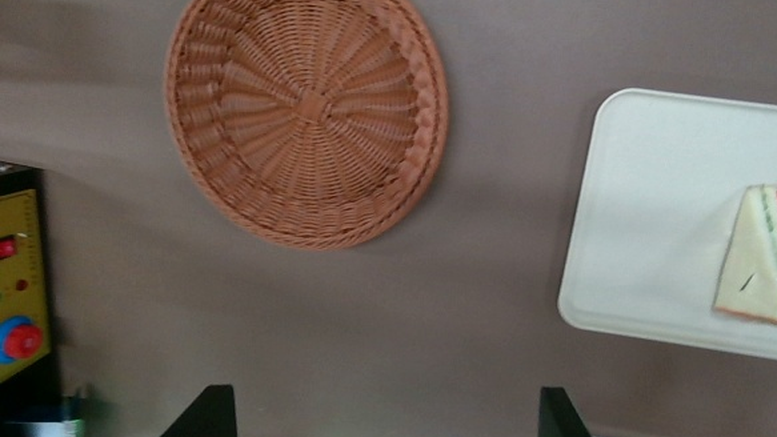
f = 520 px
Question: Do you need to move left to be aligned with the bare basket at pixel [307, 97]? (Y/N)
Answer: Y.

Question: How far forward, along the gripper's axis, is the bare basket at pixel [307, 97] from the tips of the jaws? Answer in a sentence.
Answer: I'd say 41.0 cm.

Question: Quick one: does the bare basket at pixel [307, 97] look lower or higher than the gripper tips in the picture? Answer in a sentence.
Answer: The bare basket at pixel [307, 97] is higher in the picture.

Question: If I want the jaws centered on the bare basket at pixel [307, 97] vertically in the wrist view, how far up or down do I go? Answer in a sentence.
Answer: That's 12.4 cm up, gripper frame.

